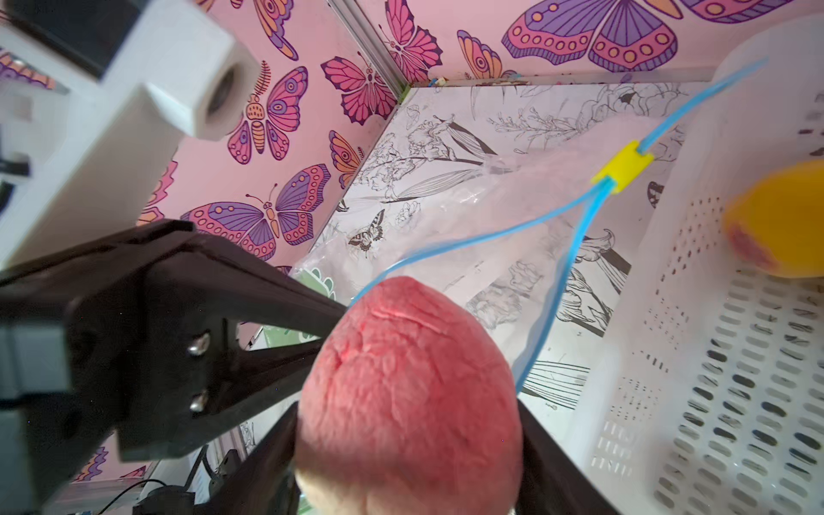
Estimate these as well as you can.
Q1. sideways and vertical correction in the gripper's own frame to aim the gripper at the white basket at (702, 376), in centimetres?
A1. right: 22.3, down: 8.7

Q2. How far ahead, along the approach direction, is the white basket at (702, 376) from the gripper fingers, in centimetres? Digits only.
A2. 9.6

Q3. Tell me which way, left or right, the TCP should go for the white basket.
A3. right

